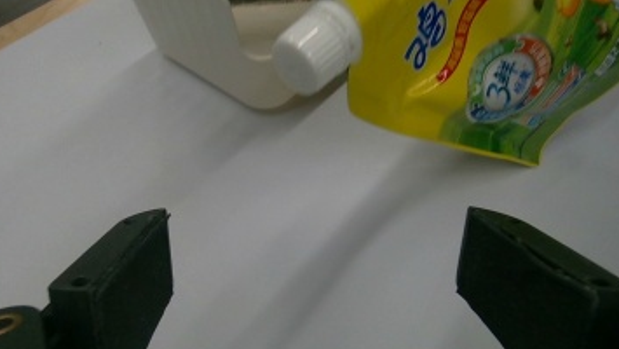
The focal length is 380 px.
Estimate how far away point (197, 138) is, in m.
0.25
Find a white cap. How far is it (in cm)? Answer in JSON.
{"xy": [316, 51], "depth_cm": 10.6}
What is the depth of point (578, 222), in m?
0.20
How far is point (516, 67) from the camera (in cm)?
16.0
